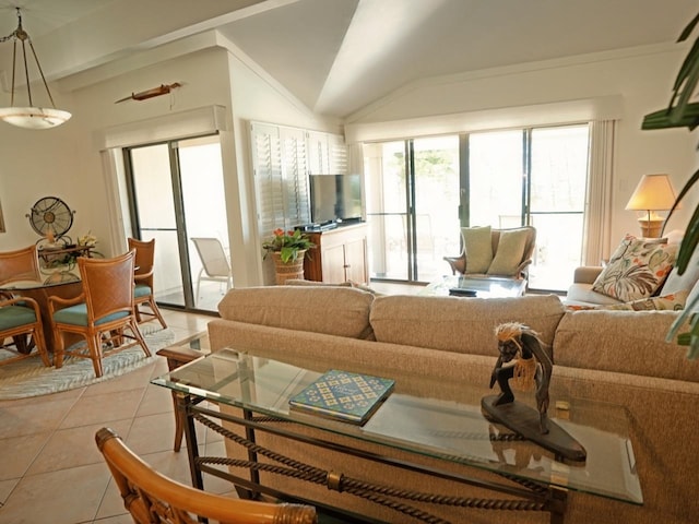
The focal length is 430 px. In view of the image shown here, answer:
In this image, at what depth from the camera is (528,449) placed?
105 centimetres

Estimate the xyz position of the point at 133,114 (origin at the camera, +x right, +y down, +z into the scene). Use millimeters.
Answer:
(-2423, -1663, 4840)

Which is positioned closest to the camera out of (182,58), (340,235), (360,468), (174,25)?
(360,468)

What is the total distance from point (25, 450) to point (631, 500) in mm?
2952

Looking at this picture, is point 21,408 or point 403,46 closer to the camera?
point 21,408

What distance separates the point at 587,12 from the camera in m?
4.05

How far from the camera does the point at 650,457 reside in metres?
1.17

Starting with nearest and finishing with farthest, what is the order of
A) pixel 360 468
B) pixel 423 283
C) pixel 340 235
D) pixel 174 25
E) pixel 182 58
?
pixel 360 468 < pixel 174 25 < pixel 182 58 < pixel 340 235 < pixel 423 283

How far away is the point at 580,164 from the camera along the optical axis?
4.97m

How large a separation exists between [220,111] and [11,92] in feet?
9.44

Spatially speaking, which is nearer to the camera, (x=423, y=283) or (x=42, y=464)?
(x=42, y=464)

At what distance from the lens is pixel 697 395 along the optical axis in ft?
3.64

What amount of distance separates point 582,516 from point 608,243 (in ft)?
13.8

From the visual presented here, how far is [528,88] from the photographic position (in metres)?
4.88

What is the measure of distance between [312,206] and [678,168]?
3.84 m

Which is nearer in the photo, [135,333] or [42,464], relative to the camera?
[42,464]

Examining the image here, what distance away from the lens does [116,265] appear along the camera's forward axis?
3453 millimetres

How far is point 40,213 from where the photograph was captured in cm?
520

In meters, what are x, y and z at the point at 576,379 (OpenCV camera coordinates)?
(0.66, 0.34, 1.25)

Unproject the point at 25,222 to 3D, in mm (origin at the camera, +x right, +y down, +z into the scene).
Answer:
(-3835, -472, 5102)

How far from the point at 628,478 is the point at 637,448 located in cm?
27

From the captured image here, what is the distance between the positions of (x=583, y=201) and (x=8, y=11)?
6.02 metres

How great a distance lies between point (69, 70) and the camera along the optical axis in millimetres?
4375
